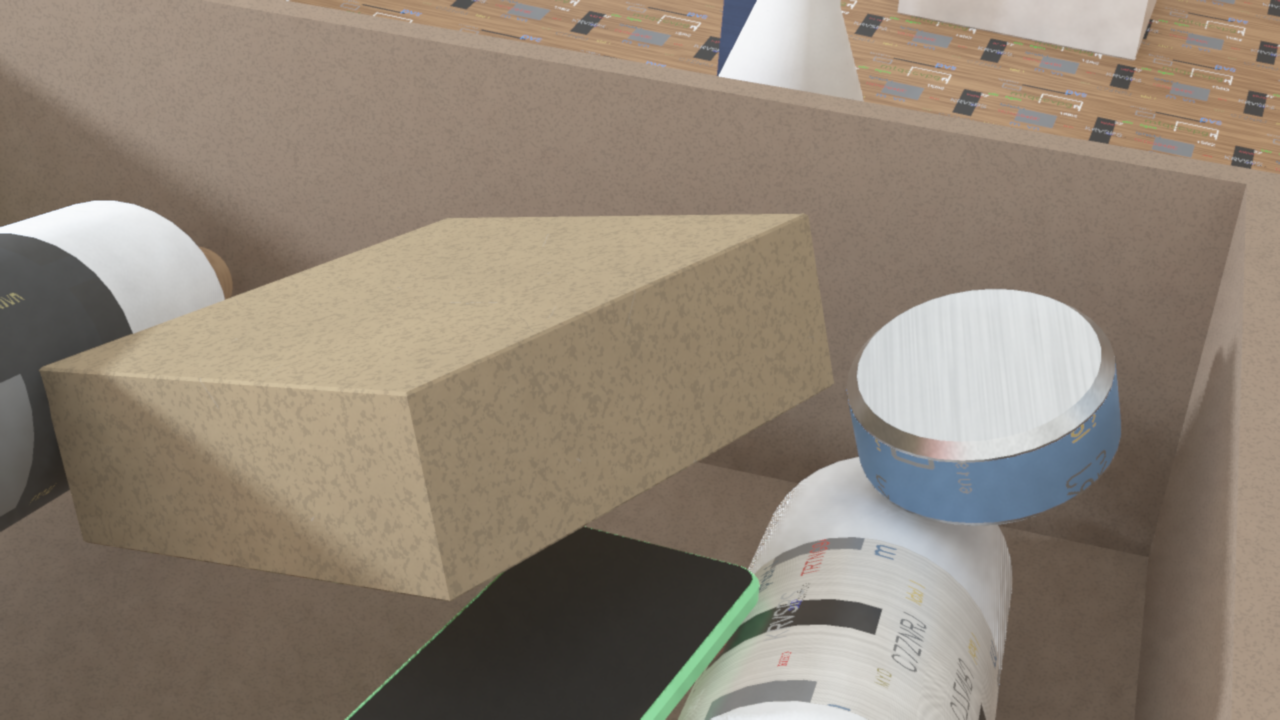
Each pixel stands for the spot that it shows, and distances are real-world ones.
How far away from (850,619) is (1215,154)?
8.155 feet

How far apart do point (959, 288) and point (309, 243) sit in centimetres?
26.3

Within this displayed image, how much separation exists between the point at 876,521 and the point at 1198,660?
0.113 meters

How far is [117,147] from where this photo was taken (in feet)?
2.678

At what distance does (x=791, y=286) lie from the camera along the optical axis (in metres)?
0.605

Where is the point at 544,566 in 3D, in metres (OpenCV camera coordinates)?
(-0.028, 0.061, 0.590)

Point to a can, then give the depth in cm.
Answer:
(985,407), 62.1 cm

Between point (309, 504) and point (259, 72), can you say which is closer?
point (309, 504)

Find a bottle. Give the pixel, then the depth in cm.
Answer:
[864,614], 56.3 cm

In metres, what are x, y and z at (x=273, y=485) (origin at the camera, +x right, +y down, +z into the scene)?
(-0.097, 0.033, 0.531)

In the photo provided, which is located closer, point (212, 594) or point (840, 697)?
point (840, 697)

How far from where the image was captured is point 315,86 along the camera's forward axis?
0.776 metres

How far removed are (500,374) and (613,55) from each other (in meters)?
2.571

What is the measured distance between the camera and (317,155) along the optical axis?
793 mm

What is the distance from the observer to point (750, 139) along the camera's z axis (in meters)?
0.740

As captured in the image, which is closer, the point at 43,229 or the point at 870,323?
the point at 43,229

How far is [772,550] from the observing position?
636 mm

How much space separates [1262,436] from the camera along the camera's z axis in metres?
0.571

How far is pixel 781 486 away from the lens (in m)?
0.814
